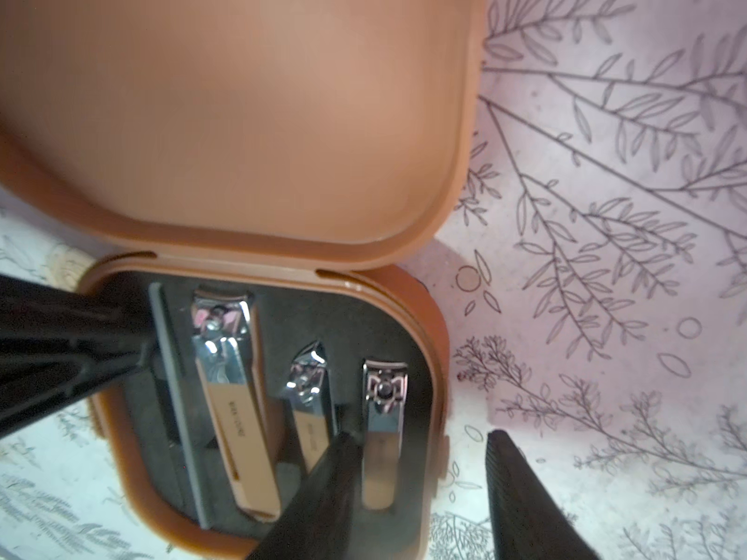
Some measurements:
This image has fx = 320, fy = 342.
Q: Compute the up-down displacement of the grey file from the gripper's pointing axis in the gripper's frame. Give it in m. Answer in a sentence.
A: In the gripper's frame, the grey file sits relative to its pointing line, up or down, at 0.006m up.
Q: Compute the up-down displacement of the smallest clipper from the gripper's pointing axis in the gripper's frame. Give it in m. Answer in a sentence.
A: In the gripper's frame, the smallest clipper sits relative to its pointing line, up or down, at 0.009m up.
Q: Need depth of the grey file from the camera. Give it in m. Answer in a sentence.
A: The camera's distance to the grey file comes out to 0.101m.
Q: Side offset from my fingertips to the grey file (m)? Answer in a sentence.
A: Compared with the fingertips, the grey file sits off to the side by 0.078m to the left.
